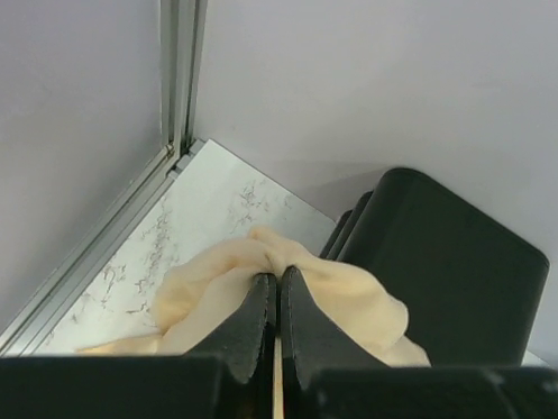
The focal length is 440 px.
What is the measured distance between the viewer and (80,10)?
307 mm

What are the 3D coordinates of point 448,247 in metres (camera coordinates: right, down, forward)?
(0.157, 0.036, 0.403)

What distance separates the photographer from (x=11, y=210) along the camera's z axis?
0.373 m

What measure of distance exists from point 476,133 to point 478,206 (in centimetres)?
9.5

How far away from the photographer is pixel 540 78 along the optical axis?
0.299m

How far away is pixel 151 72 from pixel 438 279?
0.348 m

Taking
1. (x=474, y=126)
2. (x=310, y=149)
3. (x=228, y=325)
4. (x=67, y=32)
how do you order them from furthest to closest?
(x=310, y=149)
(x=474, y=126)
(x=67, y=32)
(x=228, y=325)

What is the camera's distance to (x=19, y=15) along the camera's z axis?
26.1cm

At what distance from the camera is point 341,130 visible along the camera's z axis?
0.447 metres

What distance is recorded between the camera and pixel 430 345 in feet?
1.191

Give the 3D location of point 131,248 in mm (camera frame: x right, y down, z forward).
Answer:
(-174, 47, 520)

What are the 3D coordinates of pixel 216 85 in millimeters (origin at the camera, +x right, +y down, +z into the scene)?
(-70, -138, 498)

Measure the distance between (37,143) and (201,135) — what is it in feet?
0.879

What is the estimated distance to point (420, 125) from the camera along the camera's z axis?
0.387 metres

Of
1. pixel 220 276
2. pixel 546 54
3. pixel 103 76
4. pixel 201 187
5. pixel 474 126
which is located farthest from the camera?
pixel 201 187

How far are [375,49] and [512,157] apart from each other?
5.69 inches

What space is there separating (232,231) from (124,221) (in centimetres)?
13.6

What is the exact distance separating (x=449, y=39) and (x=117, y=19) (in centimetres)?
25.3

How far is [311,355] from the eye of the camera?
78mm

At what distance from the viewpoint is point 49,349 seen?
18.15 inches

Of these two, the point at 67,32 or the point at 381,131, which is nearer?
the point at 67,32

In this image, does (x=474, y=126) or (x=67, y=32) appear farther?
(x=474, y=126)

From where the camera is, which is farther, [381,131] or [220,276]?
[381,131]
